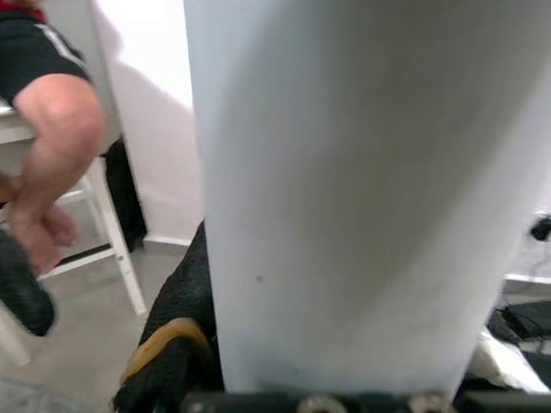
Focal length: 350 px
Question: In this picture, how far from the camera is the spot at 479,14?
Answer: 4.5 cm

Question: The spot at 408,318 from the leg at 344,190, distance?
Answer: 2.8 cm

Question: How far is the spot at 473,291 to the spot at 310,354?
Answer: 3.3 cm

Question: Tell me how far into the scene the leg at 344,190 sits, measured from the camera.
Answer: 5.3 cm

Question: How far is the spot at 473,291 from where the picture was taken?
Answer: 6.3 cm

